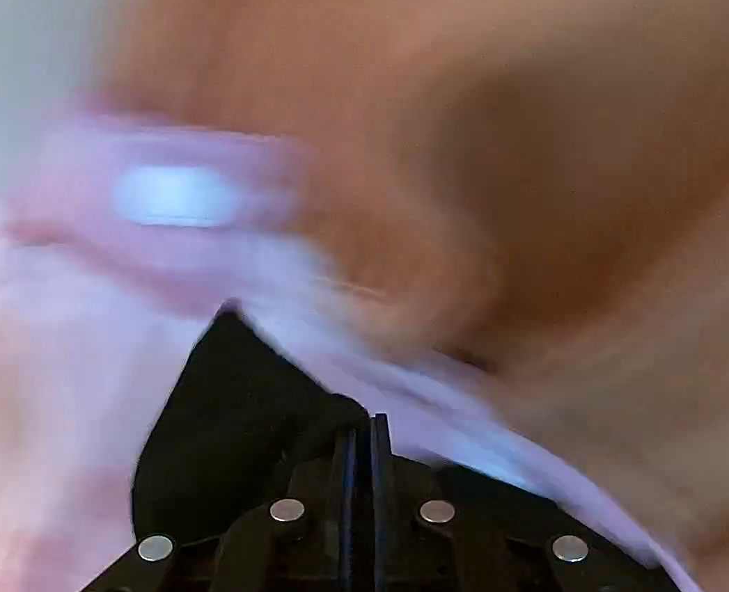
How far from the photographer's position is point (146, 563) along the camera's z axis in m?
0.06

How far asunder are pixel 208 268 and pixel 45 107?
0.21 m

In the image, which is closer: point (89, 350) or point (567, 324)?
point (89, 350)

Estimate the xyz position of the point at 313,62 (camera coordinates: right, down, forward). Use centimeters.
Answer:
(-3.3, -15.6, 25.5)

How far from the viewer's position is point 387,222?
30.3 centimetres

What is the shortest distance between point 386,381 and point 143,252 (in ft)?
0.66

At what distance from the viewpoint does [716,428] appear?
0.26m

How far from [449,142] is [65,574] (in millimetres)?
310

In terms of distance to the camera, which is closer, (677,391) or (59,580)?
(59,580)

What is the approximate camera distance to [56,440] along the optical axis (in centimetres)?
17.7

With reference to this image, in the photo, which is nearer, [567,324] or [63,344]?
[63,344]

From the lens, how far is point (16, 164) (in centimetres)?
25.2

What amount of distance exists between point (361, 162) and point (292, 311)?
0.380 feet

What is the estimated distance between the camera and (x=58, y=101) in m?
0.26

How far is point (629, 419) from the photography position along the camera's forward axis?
0.962 ft

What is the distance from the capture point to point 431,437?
0.28 m

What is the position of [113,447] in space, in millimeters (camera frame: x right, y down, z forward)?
(-136, 80, 193)

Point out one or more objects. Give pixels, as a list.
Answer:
- orange curtain (573, 141)
